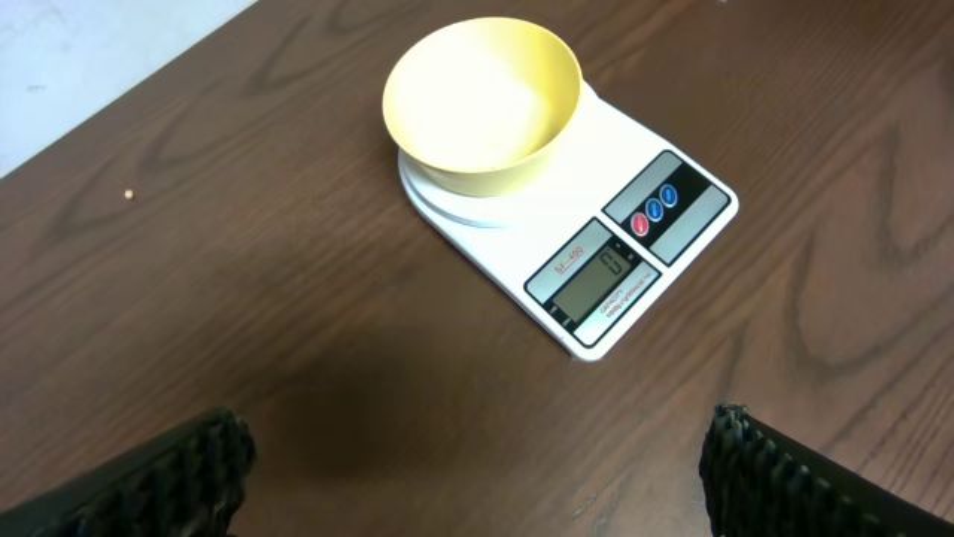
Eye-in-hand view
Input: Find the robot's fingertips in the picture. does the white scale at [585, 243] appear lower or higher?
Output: higher
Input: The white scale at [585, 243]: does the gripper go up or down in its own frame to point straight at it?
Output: down
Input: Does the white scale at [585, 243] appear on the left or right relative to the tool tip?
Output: right
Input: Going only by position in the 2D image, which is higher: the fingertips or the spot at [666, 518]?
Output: the fingertips
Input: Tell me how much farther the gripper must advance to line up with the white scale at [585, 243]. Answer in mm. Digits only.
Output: 208
